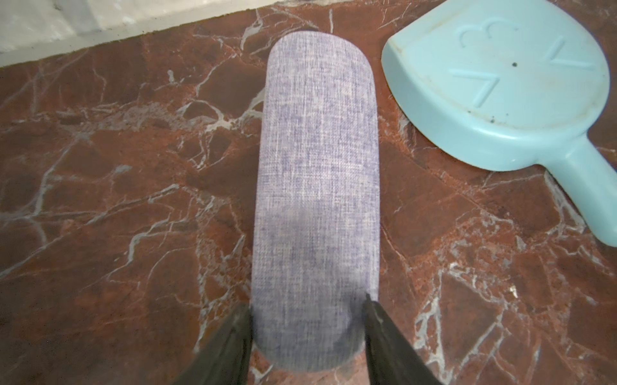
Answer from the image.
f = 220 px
The estimated depth of point (480, 79) from the camera is 13.9 cm.
The picture puts point (353, 132) at a depth of 10.5 cm.
Looking through the camera, point (430, 259) is about 13.4 cm away.
The 3D distance between point (480, 79) and point (507, 42) comes to 4.0 cm.
